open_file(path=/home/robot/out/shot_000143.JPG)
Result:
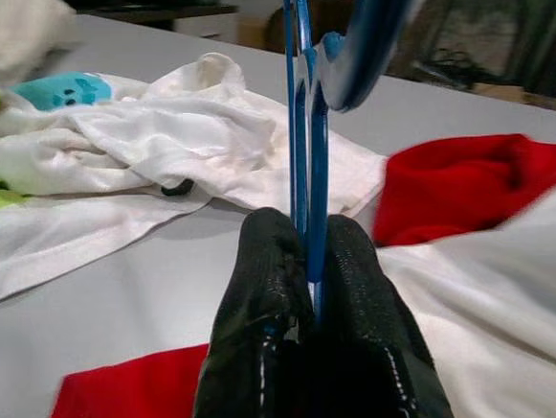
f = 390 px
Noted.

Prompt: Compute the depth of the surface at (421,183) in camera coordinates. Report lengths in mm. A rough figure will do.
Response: About 239 mm

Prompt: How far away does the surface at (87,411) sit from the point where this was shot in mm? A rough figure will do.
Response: About 138 mm

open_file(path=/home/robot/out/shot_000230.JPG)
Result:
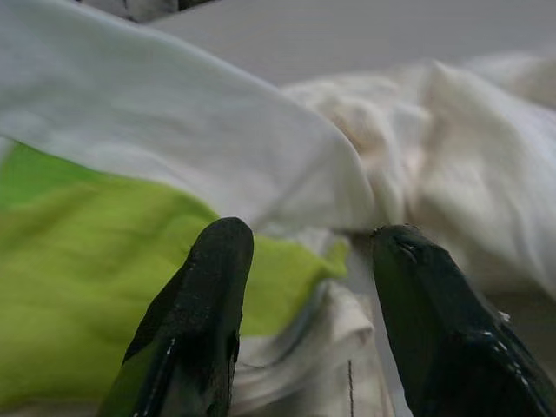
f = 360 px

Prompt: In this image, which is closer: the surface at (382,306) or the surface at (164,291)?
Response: The surface at (164,291)

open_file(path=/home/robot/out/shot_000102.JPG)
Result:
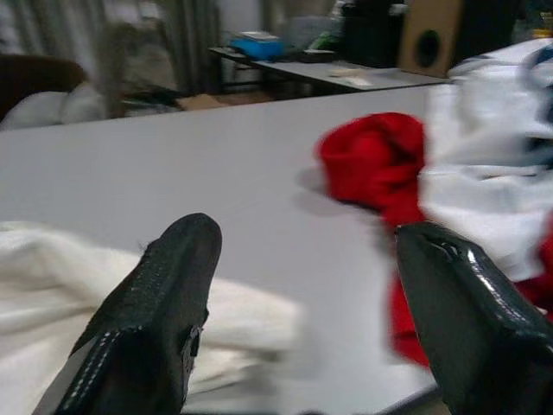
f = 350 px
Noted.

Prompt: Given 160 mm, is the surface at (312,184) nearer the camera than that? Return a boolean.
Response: False

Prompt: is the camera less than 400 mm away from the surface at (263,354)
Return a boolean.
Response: True

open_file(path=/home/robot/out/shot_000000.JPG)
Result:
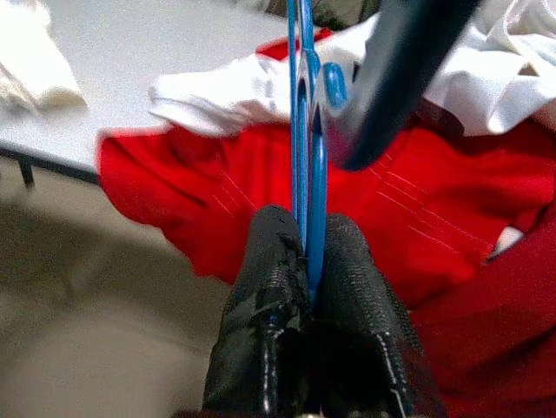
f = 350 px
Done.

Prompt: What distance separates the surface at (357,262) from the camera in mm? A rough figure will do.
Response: About 67 mm

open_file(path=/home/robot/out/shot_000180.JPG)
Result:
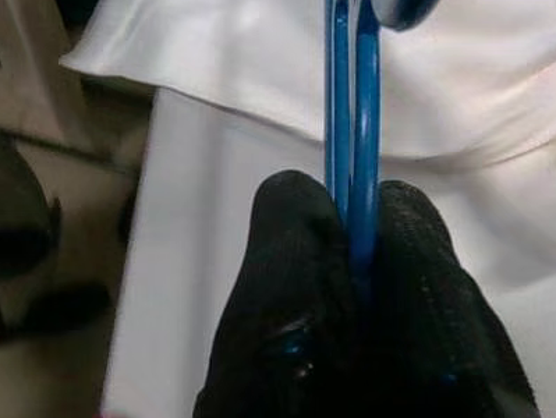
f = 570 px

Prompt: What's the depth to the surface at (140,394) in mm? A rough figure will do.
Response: About 179 mm

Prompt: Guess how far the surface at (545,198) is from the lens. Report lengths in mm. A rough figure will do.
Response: About 229 mm

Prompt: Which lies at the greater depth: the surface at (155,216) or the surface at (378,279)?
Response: The surface at (155,216)

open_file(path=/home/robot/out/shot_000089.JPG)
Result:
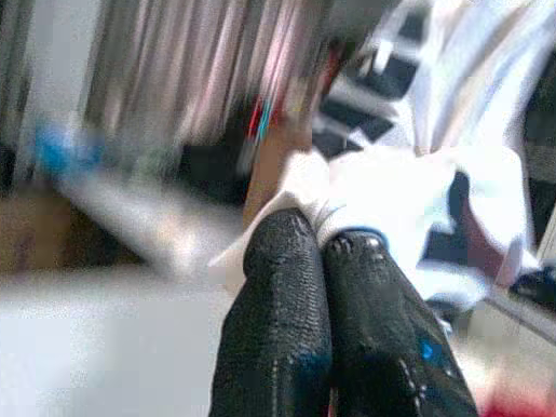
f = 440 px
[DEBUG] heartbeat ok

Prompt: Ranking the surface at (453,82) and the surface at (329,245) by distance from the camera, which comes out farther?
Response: The surface at (453,82)

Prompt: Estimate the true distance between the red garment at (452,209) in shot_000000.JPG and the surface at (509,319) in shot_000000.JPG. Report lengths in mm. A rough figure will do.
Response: About 76 mm

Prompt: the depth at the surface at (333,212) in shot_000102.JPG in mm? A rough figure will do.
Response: About 354 mm

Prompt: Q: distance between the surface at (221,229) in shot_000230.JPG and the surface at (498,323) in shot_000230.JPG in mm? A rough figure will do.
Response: About 60 mm

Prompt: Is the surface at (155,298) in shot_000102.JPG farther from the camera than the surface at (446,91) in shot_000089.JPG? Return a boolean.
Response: False

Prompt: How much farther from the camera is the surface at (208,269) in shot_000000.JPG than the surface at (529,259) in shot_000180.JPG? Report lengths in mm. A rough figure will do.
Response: 34 mm

